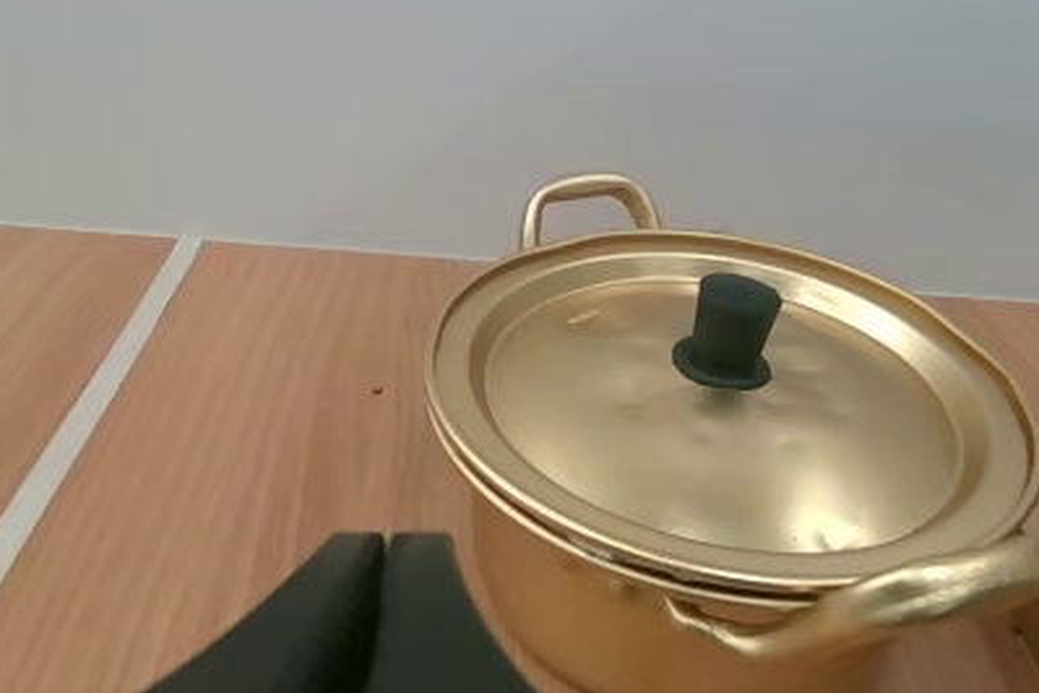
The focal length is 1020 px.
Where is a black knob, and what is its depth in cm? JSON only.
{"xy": [725, 332], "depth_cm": 27.0}
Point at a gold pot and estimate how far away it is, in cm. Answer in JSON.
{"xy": [746, 496], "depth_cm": 24.6}
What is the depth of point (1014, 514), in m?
0.240
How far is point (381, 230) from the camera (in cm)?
49.2
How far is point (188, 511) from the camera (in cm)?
33.3
